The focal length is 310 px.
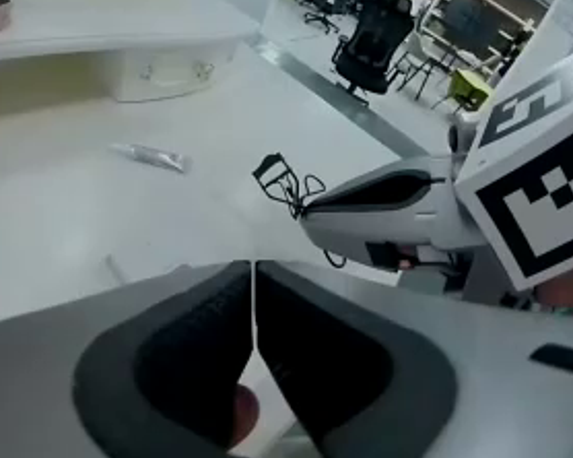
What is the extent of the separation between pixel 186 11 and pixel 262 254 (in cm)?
26.4

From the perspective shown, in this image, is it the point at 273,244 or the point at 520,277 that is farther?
the point at 273,244

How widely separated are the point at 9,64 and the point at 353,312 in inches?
15.05

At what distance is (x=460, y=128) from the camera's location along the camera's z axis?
6.40 inches

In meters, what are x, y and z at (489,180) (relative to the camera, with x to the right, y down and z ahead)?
(0.081, -0.014, 0.116)

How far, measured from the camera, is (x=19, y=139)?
7.88 inches

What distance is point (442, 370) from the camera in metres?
0.064

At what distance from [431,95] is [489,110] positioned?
14.612 feet

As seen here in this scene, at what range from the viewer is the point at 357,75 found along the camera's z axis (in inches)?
99.20

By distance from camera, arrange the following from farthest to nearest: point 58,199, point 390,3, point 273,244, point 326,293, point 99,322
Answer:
point 390,3 → point 273,244 → point 58,199 → point 326,293 → point 99,322

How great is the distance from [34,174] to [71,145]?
44 mm

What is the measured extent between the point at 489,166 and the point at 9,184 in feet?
0.958

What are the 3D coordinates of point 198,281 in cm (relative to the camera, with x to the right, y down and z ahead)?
(-2.7, 1.7, 9.8)

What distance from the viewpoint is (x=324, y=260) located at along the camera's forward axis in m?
0.281

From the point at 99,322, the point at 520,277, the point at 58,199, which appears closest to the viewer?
the point at 99,322

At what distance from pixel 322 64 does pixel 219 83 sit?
310.0cm

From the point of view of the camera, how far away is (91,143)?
9.26 inches

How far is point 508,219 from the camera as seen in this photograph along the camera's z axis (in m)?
0.121

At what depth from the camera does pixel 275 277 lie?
10.4cm

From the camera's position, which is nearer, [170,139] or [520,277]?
[520,277]

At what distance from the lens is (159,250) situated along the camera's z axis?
215 mm

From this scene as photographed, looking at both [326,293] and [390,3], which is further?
[390,3]

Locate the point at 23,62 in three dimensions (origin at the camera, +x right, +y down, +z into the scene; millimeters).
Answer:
(-287, -157, 233)
